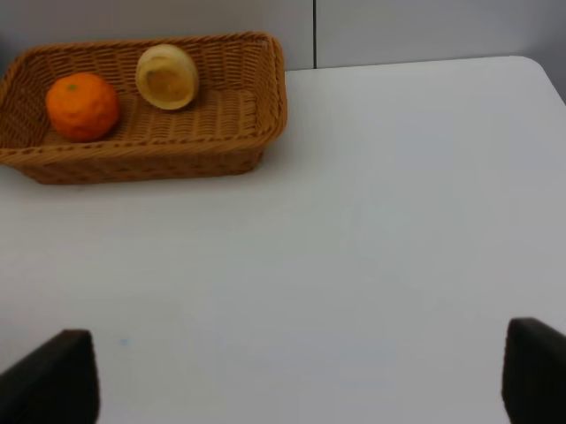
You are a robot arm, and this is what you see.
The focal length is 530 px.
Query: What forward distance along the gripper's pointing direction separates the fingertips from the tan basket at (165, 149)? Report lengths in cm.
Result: 36.2
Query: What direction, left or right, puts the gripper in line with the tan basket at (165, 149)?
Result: left
